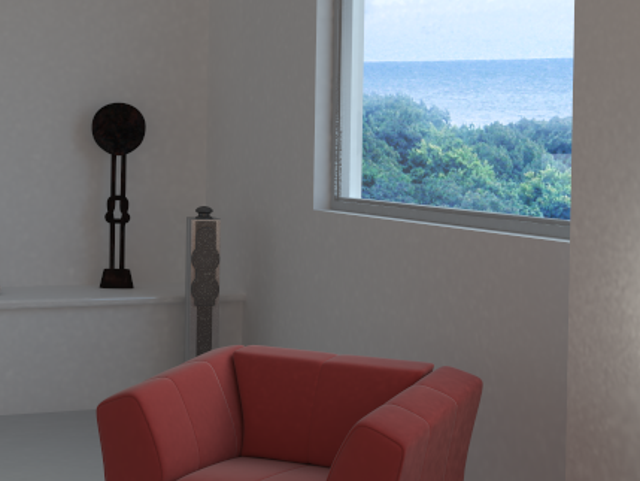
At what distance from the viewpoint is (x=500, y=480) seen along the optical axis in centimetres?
572

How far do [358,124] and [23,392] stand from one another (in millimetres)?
2420

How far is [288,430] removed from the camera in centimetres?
511

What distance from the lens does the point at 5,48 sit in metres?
7.80

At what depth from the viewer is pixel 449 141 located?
6220 millimetres

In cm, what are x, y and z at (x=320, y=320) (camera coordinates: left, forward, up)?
(1, 712, -42)

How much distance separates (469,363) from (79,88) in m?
3.34

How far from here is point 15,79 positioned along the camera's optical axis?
7846mm

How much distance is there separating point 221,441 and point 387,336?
1.65 meters

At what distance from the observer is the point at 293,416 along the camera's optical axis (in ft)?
16.8

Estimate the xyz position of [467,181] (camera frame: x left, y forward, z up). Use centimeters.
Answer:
(-66, 610, 27)

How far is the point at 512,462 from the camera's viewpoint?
5.65 metres

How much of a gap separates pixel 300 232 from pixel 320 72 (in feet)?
2.90

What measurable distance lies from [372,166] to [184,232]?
1975 millimetres

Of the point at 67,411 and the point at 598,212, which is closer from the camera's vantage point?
the point at 598,212

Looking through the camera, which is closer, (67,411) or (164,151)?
(67,411)

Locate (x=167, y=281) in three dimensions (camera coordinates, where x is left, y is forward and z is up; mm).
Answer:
(969, 8417, -262)

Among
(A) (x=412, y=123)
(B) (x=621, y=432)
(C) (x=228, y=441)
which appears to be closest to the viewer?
(B) (x=621, y=432)

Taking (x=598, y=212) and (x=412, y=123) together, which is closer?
(x=598, y=212)

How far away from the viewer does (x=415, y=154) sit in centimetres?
649

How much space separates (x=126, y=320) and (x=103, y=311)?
15 centimetres

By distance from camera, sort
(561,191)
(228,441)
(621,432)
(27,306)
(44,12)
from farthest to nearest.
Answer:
(44,12)
(27,306)
(561,191)
(228,441)
(621,432)

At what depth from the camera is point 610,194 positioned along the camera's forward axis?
4.75 metres
